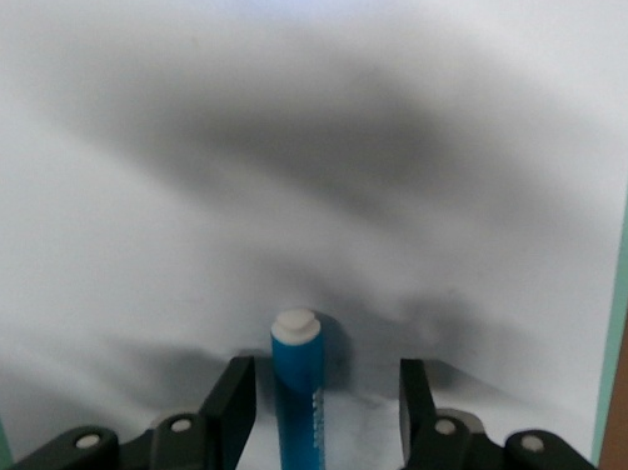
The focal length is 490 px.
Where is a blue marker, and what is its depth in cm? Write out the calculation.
Pixel: (300, 409)
Edge pixels: (276, 409), (323, 408)
Span in the image = √((323 − 276)² + (409 − 408)²) = 47 px
True span ≈ 1.5 cm
Distance = focal length × true span ÷ span in the image = 490 × 1.5 ÷ 47 = 15.6 cm
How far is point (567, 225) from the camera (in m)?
0.15
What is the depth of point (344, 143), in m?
0.14
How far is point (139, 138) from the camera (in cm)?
13.9
